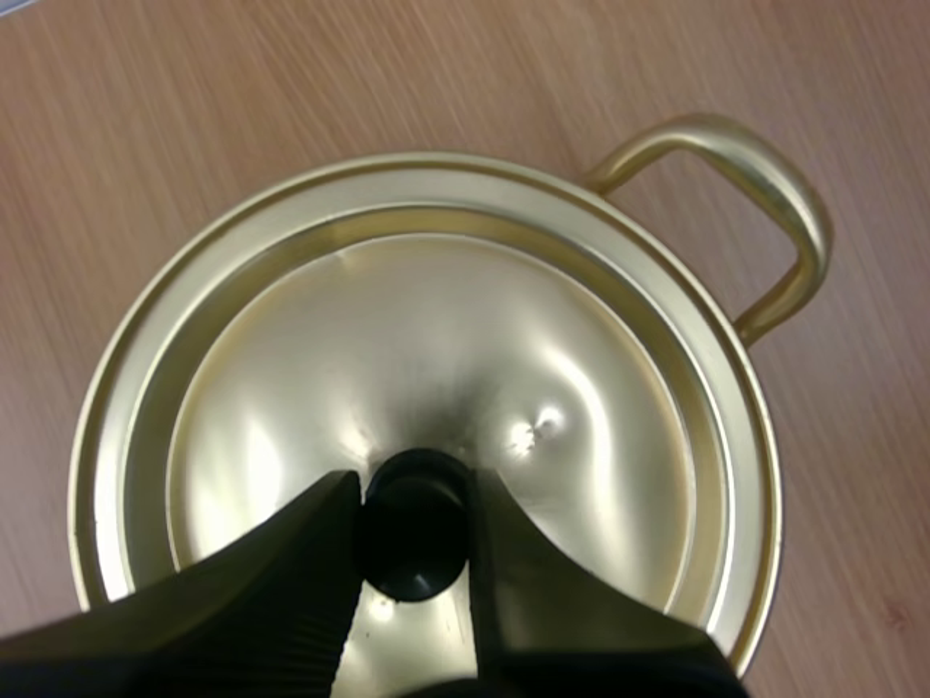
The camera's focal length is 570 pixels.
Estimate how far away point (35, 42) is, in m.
0.205
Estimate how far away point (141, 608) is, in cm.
6.5
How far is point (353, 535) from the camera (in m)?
0.114
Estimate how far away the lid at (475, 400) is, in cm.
13.6
